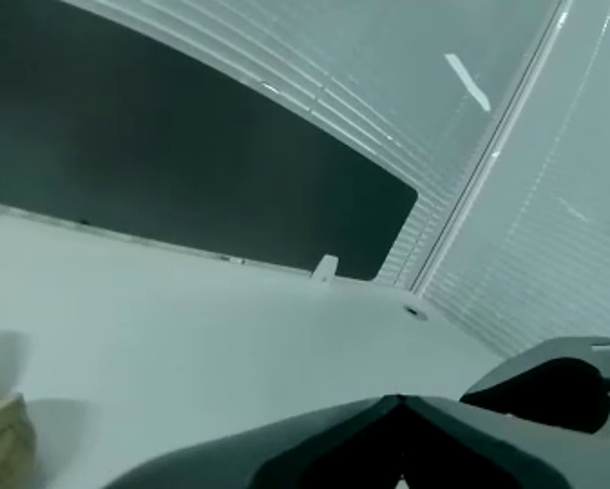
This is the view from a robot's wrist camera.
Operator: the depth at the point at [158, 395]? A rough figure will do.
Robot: 196mm.
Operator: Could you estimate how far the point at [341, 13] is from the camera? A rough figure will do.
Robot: 384mm.
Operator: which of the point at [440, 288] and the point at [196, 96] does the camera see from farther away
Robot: The point at [440, 288].
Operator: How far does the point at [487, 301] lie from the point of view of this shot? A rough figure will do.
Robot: 582mm.
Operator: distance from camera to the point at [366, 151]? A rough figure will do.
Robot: 522mm.
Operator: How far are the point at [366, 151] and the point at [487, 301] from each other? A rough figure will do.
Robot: 485mm.
